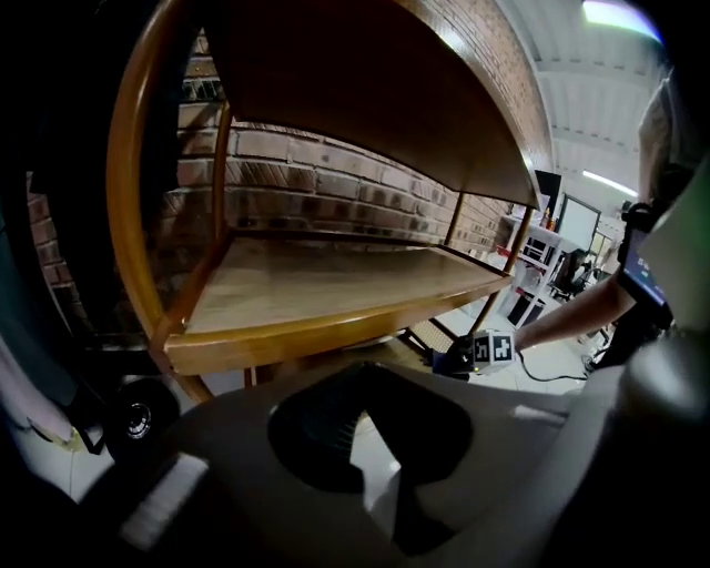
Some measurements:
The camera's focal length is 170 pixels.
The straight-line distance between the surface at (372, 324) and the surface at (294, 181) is 36.1 centimetres.
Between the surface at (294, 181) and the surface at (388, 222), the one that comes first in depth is the surface at (294, 181).
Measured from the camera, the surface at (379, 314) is 12.9 centimetres away.
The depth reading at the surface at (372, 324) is 12.8 centimetres.
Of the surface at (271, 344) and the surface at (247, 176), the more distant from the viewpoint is the surface at (247, 176).
